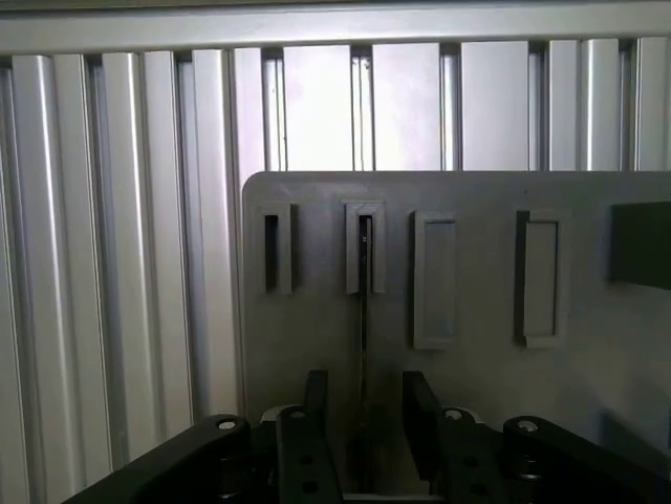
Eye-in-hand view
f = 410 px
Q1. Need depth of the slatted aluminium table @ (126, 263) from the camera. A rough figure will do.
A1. Measured from the camera, the slatted aluminium table @ (126, 263) is 188 mm away.

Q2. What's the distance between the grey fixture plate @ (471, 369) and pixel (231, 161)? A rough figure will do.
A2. As the crow flies, the grey fixture plate @ (471, 369) to pixel (231, 161) is 142 mm.

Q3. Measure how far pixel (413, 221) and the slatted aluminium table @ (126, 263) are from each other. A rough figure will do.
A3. Going straight from pixel (413, 221) to the slatted aluminium table @ (126, 263) covers 130 mm.

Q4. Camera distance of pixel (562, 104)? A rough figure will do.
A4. The scene depth at pixel (562, 104) is 184 mm.

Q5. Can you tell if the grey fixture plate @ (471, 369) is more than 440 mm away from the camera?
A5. no

